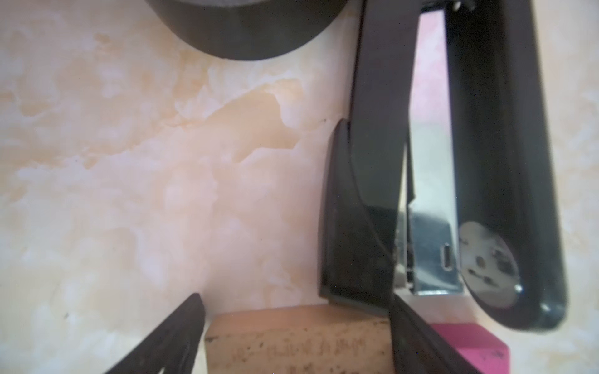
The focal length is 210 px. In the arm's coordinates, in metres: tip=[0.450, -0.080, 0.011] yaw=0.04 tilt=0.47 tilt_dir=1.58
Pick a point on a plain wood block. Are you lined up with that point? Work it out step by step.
Plain wood block: pixel (298, 340)
Where the gripper would land: (293, 304)
Offset right in the image ≈ 0.002 m
Offset up in the image ≈ -0.007 m
Image right, in the arm's axes = (cos(yaw), sin(yaw)) = (cos(0.04), sin(0.04)) = (0.999, 0.040)
Image up, in the arm's axes = (-sin(yaw), cos(yaw)) = (-0.040, 0.999)
Move = offset right × image right + offset up × image up = 0.002 × (0.999, 0.040) + (-0.007) × (-0.040, 0.999) = (0.002, -0.007) m
Target = tip + move = (0.450, -0.080) + (0.002, -0.007) = (0.452, -0.087) m
Length of the move = √(0.002² + (-0.007)²) = 0.007 m
Lined up (within 0.02 m)? 0.007 < 0.02, so yes
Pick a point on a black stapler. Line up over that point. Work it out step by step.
Black stapler: pixel (486, 162)
Where the gripper would land: (293, 304)
Offset right in the image ≈ 0.062 m
Offset up in the image ≈ 0.058 m
Image right, in the arm's axes = (cos(yaw), sin(yaw)) = (cos(0.04), sin(0.04)) = (0.999, 0.040)
Image up, in the arm's axes = (-sin(yaw), cos(yaw)) = (-0.040, 0.999)
Move = offset right × image right + offset up × image up = 0.062 × (0.999, 0.040) + 0.058 × (-0.040, 0.999) = (0.060, 0.060) m
Target = tip + move = (0.450, -0.080) + (0.060, 0.060) = (0.510, -0.020) m
Length of the move = √(0.060² + 0.060²) = 0.085 m
Lined up before the move (within 0.02 m)? 0.085 ≥ 0.02, so no
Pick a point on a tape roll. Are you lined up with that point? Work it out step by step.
Tape roll: pixel (246, 29)
Where the gripper would land: (293, 304)
Offset right in the image ≈ -0.018 m
Offset up in the image ≈ 0.106 m
Image right, in the arm's axes = (cos(yaw), sin(yaw)) = (cos(0.04), sin(0.04)) = (0.999, 0.040)
Image up, in the arm's axes = (-sin(yaw), cos(yaw)) = (-0.040, 0.999)
Move = offset right × image right + offset up × image up = -0.018 × (0.999, 0.040) + 0.106 × (-0.040, 0.999) = (-0.022, 0.105) m
Target = tip + move = (0.450, -0.080) + (-0.022, 0.105) = (0.428, 0.025) m
Length of the move = √((-0.022)² + 0.105²) = 0.107 m
Lined up (within 0.02 m)? 0.107 ≥ 0.02, so no
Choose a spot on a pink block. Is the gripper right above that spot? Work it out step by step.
Pink block: pixel (469, 342)
Where the gripper would land: (293, 304)
Offset right in the image ≈ 0.072 m
Offset up in the image ≈ -0.009 m
Image right, in the arm's axes = (cos(yaw), sin(yaw)) = (cos(0.04), sin(0.04)) = (0.999, 0.040)
Image up, in the arm's axes = (-sin(yaw), cos(yaw)) = (-0.040, 0.999)
Move = offset right × image right + offset up × image up = 0.072 × (0.999, 0.040) + (-0.009) × (-0.040, 0.999) = (0.072, -0.006) m
Target = tip + move = (0.450, -0.080) + (0.072, -0.006) = (0.522, -0.086) m
Length of the move = √(0.072² + (-0.006)²) = 0.072 m
Lined up (within 0.02 m)? 0.072 ≥ 0.02, so no
